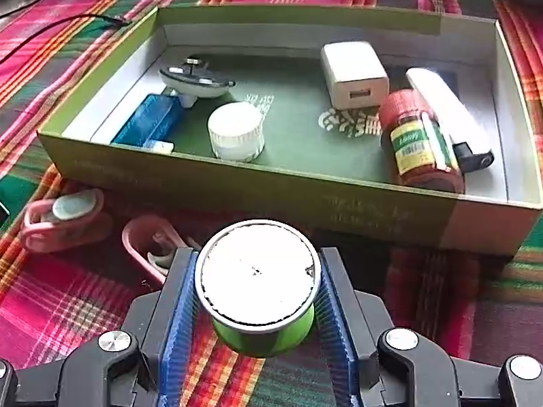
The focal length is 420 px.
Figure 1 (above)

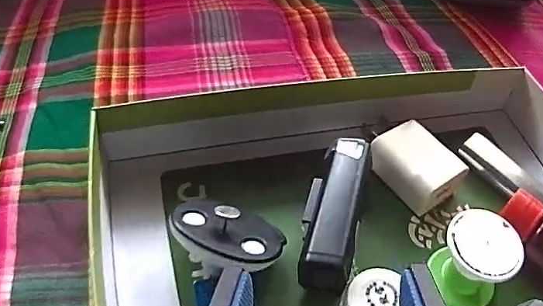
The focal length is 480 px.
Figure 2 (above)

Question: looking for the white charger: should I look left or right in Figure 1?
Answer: right

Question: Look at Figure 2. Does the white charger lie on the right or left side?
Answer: right

